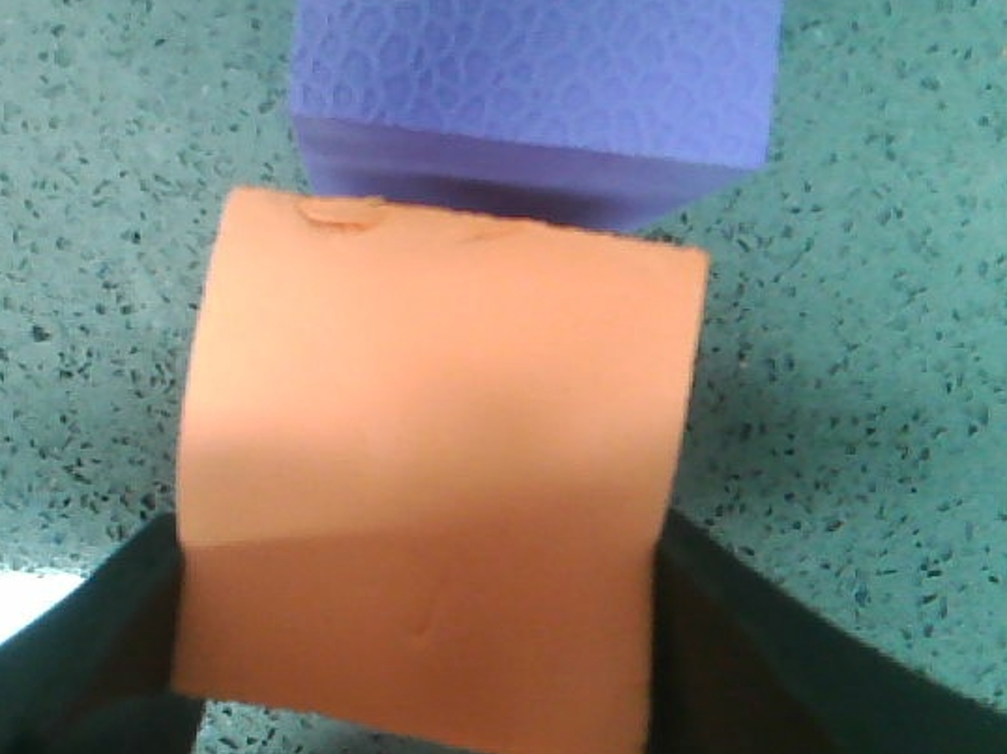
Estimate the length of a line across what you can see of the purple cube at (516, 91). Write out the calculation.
Real size ≈ 6.0 cm
Edge pixels: (291, 91), (772, 91)
Size in pixels = 772 - 291 = 481 px
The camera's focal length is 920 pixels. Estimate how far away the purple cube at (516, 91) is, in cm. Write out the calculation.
Distance = focal length * real size / size in pixels = 920 * 6.0 / 481 = 11.5 cm
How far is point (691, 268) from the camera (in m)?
0.106
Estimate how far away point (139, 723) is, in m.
0.091
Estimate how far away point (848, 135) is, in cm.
17.7
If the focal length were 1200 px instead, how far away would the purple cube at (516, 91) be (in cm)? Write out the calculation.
Distance = focal length * real size / size in pixels = 1200 * 6.0 / 481 = 15.0 cm
